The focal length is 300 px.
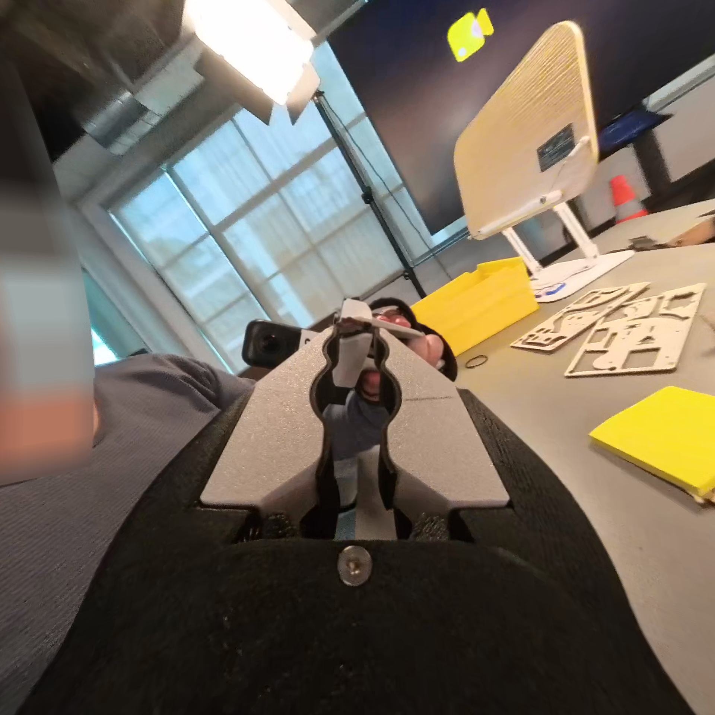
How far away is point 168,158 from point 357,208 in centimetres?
182.6

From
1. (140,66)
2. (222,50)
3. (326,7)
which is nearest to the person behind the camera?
(222,50)

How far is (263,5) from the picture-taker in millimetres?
758

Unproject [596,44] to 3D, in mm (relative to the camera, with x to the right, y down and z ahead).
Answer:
(991, -1298, 1244)

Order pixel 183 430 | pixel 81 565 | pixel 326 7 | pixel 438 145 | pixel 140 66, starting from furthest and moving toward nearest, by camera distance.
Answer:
pixel 326 7
pixel 140 66
pixel 438 145
pixel 183 430
pixel 81 565

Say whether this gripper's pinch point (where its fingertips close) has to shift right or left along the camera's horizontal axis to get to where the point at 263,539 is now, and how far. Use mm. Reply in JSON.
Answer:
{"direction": "left", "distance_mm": 18}

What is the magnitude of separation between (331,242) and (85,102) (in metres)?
1.90

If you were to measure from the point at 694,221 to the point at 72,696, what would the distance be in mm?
808

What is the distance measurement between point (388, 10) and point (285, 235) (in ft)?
6.25

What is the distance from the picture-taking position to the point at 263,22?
2.602 feet

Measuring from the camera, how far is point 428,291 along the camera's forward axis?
291.3 centimetres

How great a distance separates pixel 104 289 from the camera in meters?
2.78

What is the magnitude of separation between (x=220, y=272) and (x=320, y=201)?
124.2cm

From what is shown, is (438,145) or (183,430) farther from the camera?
(438,145)

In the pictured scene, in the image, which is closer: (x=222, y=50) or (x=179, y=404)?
(x=179, y=404)

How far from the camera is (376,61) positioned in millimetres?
1320

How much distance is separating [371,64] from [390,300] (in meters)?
1.64

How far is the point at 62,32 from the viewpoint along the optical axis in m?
1.88

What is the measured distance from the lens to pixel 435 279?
9.536ft

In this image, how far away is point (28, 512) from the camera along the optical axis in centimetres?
19.0

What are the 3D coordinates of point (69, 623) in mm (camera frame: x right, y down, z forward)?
(-162, 150, 169)

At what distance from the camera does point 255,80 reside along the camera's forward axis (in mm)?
929

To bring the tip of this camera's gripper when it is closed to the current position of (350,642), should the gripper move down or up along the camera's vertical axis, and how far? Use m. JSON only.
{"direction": "down", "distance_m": 0.053}

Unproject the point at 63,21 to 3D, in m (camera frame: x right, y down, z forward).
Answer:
(-1.805, -2.063, 1.840)

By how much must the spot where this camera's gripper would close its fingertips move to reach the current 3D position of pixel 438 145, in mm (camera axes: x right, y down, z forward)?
(376, -972, 1243)

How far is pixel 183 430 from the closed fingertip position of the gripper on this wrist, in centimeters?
24.5

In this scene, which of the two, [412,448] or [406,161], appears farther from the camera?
[406,161]
